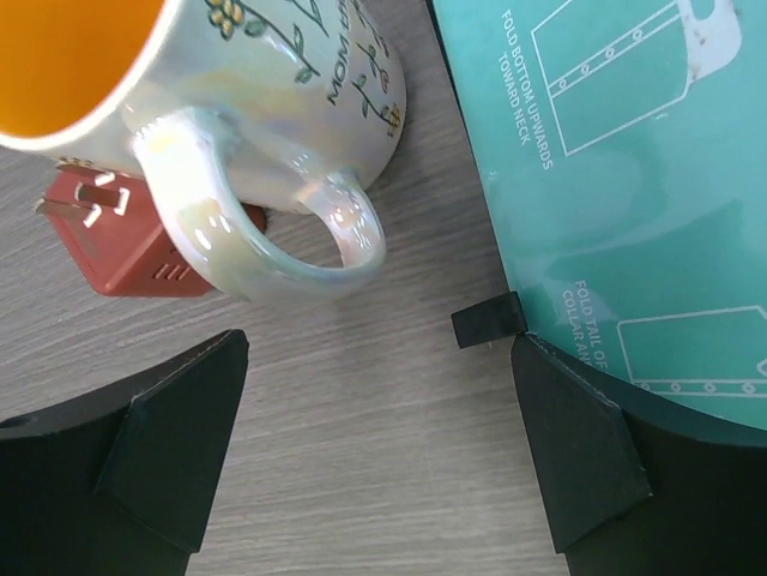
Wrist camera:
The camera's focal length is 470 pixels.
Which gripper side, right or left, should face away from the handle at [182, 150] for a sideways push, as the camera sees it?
right
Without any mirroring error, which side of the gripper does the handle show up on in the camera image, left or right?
left
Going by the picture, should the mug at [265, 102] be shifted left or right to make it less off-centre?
right
